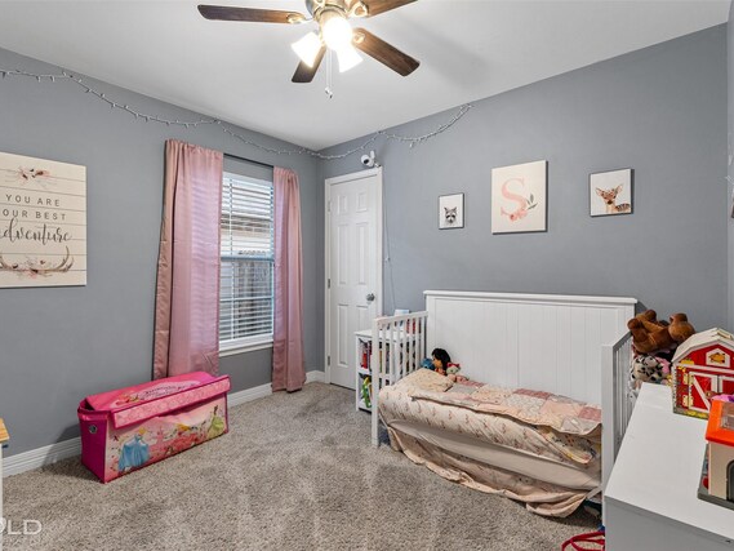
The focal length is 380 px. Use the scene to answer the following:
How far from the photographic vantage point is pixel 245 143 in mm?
3337

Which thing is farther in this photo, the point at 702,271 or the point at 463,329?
the point at 463,329

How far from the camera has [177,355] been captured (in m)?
2.82

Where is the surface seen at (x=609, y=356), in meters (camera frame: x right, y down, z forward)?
(1.01, 0.34, 1.57)

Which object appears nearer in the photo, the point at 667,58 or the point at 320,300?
the point at 667,58

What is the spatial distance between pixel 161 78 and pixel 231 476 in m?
2.53

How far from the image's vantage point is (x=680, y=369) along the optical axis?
1150mm

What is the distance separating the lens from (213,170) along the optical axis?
3034 millimetres

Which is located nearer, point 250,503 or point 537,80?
point 250,503

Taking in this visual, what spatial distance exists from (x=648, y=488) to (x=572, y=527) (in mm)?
1311

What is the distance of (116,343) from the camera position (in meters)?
2.58

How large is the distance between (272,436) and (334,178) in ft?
7.95

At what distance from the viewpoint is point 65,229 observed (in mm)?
2326

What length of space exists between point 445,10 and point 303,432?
2.70 m

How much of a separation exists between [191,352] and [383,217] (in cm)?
194

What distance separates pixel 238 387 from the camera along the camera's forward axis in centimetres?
331

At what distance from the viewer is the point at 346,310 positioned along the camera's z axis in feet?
12.3

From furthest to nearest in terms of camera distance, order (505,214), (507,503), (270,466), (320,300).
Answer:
(320,300) > (505,214) > (270,466) > (507,503)

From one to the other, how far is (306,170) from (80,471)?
2972 mm

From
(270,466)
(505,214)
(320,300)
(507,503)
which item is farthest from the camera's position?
(320,300)

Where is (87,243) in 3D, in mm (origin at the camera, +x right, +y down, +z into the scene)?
(-1815, -210, 2434)

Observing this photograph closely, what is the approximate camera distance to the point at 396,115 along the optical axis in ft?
10.2

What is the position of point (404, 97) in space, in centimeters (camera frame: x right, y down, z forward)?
(27, -131, 277)
